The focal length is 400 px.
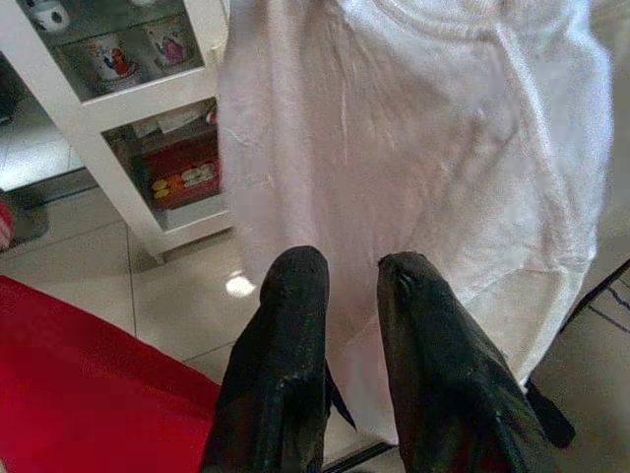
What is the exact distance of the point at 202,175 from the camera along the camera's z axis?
104.3 cm

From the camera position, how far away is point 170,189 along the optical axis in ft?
3.357

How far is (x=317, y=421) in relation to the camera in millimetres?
69

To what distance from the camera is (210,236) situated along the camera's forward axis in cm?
105.8

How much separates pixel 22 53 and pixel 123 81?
0.241 metres

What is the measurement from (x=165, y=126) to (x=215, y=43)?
21.3 cm

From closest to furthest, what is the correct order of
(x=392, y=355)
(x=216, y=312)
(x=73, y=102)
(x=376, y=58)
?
(x=392, y=355)
(x=376, y=58)
(x=73, y=102)
(x=216, y=312)

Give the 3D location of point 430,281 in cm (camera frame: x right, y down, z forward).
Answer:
(2.3, 0.8, 7.9)

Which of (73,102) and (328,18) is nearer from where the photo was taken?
(328,18)

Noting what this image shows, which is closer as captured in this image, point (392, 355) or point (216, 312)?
point (392, 355)

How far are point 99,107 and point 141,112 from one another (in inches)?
2.74

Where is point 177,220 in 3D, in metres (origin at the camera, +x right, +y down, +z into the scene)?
(-0.342, -0.045, 0.993)

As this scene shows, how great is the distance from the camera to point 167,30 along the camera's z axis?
2.632 feet

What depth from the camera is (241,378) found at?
0.063 meters

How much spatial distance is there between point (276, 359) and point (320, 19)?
8.44 inches

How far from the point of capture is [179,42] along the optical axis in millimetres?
825

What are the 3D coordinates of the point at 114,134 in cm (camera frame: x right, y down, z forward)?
(-40.4, -21.0, 80.2)

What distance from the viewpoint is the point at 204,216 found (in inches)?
39.06

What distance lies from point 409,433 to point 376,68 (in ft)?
0.594

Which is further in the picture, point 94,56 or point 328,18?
point 94,56

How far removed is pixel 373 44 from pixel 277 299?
171 millimetres

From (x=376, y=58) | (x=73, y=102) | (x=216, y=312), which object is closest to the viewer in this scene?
(x=376, y=58)

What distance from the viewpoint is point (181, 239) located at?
98.0cm
